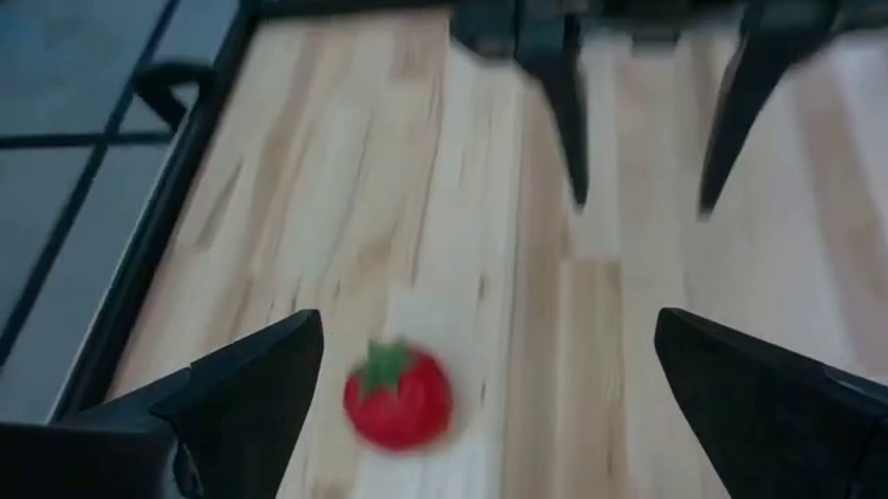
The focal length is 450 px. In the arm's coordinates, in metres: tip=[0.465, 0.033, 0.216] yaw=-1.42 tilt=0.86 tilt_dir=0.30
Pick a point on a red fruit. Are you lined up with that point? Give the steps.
Red fruit: pixel (396, 397)
Where the gripper would land if lowered straight down: (520, 434)
Gap right in the picture ≈ -0.069 m
Gap up in the picture ≈ 0.017 m
Picture right, in the arm's axes = (cos(yaw), sin(yaw)) = (cos(-1.42), sin(-1.42)) = (0.150, -0.989)
Picture up, in the arm's axes = (-sin(yaw), cos(yaw)) = (0.989, 0.150)
Move = gap right · picture right + gap up · picture up = -0.069 · (0.150, -0.989) + 0.017 · (0.989, 0.150) = (0.006, 0.071) m
Target = tip + move = (0.465, 0.033) + (0.006, 0.071) = (0.471, 0.104) m
Distance to move = √(0.006² + 0.071²) = 0.071 m
Lined up (within 0.02 m)? 0.071 ≥ 0.02, so no
